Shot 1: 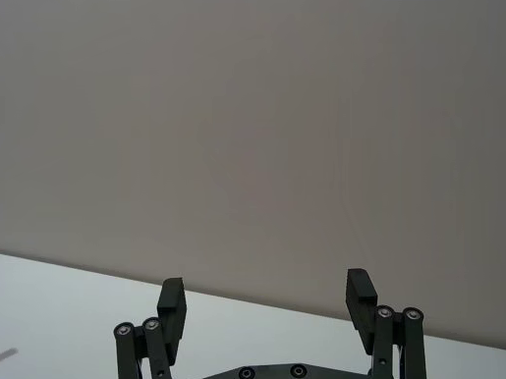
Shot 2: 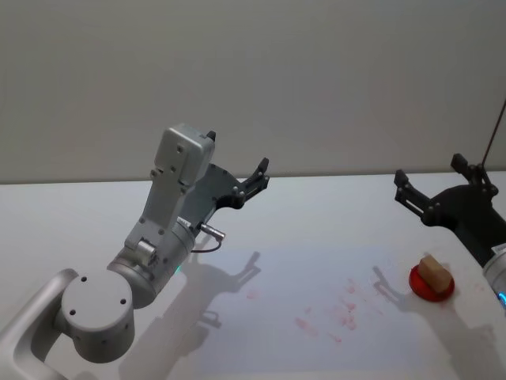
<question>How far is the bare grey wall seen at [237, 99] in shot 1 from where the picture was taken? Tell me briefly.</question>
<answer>15.1 inches, roughly.</answer>
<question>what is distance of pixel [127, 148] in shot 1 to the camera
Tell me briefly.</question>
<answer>It's roughly 17.5 inches from the lens.</answer>
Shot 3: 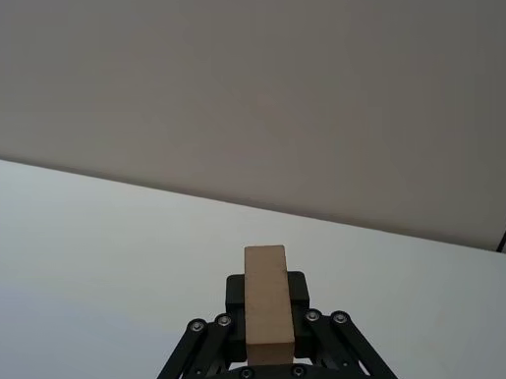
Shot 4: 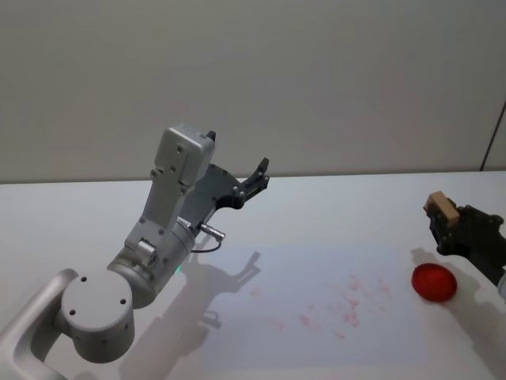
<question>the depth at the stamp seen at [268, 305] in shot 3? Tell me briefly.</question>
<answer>Roughly 5.9 inches from the viewpoint.</answer>
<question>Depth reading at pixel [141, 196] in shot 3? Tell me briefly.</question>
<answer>Roughly 17.6 inches.</answer>
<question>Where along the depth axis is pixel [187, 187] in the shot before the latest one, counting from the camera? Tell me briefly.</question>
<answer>About 17.9 inches from the camera.</answer>
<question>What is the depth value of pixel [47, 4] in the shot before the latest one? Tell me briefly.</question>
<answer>It's about 14.5 inches away.</answer>
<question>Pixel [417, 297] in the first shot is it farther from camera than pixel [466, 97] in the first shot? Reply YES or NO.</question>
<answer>YES</answer>
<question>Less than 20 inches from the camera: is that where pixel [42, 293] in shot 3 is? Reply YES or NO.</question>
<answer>YES</answer>
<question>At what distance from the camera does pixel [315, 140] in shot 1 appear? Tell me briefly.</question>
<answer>Roughly 14.9 inches from the viewpoint.</answer>
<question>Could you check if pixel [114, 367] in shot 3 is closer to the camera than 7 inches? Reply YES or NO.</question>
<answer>NO</answer>
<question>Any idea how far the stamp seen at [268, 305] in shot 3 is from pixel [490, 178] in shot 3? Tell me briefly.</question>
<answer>Best guess: 11.3 inches.</answer>
